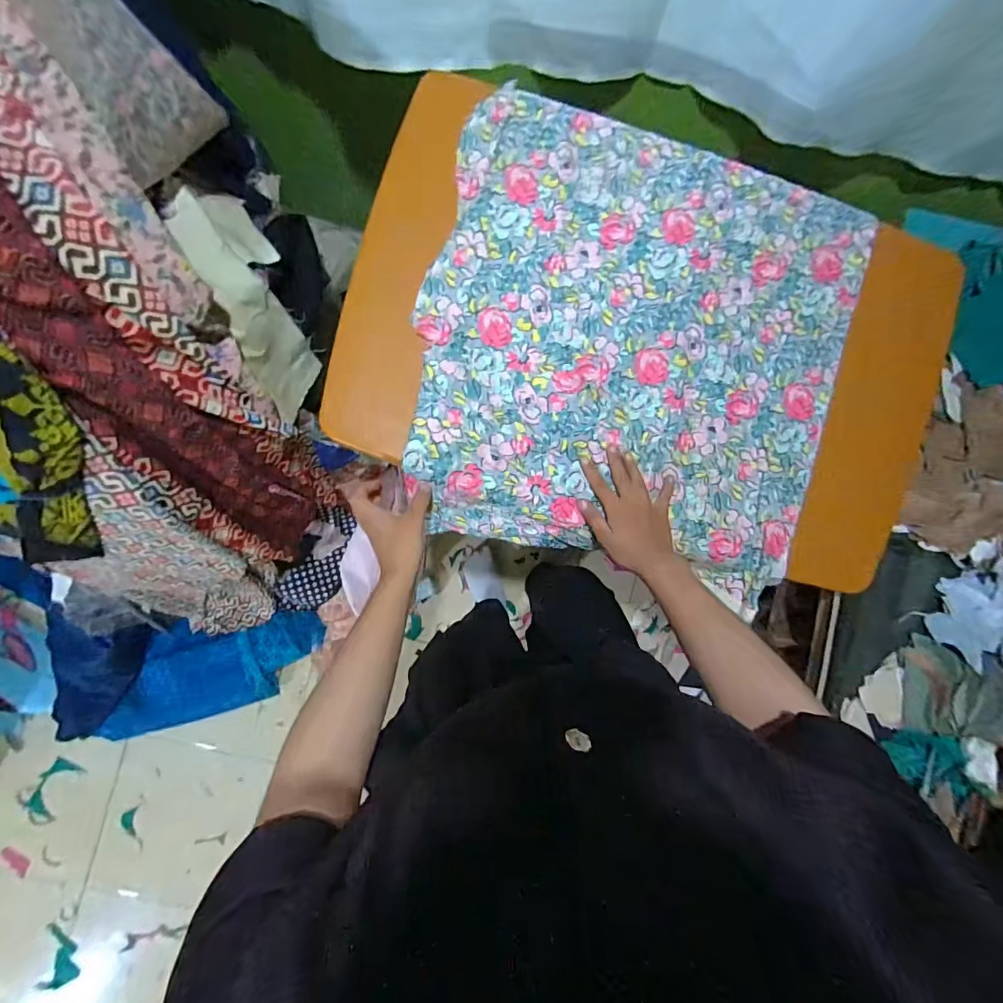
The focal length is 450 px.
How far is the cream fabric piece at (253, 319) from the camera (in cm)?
68.2
